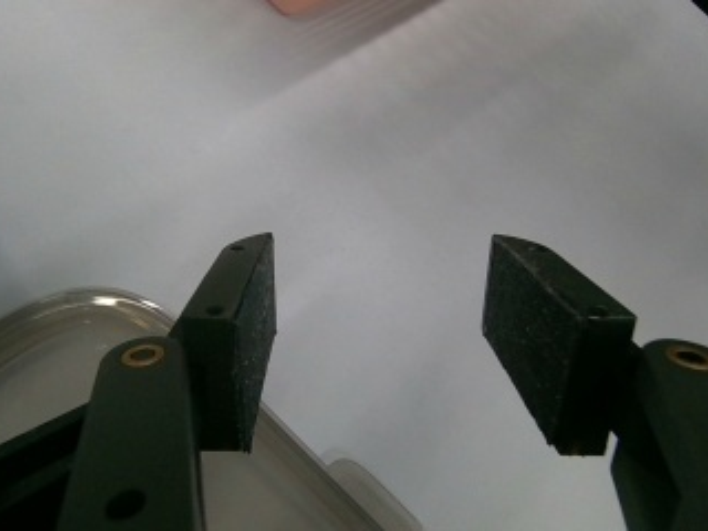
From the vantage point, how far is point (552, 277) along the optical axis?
85 mm

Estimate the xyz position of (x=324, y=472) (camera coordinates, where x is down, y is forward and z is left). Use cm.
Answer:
(6.4, 14.8, 0.9)

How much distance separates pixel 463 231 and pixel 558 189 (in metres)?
0.068

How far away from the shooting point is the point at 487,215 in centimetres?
21.7

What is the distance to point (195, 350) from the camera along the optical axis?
0.072 metres

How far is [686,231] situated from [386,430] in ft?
0.705

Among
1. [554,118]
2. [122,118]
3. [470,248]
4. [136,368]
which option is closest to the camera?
[136,368]

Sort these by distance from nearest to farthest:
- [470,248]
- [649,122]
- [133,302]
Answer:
1. [133,302]
2. [470,248]
3. [649,122]

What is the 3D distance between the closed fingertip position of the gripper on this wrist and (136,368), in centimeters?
5.9

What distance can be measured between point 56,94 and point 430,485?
0.608 ft

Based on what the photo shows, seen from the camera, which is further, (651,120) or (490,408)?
(651,120)

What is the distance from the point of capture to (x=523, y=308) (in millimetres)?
91

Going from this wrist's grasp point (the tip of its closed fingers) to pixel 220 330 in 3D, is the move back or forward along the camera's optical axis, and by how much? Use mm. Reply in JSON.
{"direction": "back", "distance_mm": 40}

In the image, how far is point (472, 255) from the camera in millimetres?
206

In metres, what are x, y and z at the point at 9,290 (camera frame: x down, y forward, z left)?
(0.007, 0.134, 0.100)

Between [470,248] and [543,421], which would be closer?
[543,421]

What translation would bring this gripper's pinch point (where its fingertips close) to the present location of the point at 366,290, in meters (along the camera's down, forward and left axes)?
(0.007, 0.068, 0.001)

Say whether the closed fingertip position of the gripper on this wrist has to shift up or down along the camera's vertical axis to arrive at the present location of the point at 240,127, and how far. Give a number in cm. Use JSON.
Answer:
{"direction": "up", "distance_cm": 5.6}

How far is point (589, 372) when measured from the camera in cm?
7.5

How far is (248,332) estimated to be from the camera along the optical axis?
81 millimetres

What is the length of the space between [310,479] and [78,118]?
5.61 inches

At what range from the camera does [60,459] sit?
0.065 meters

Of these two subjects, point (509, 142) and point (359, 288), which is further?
point (509, 142)

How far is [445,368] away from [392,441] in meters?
0.035

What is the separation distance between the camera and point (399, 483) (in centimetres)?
15.9

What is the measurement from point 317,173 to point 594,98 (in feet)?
0.618

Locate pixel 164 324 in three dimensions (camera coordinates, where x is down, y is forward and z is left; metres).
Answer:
(0.018, 0.146, 0.059)
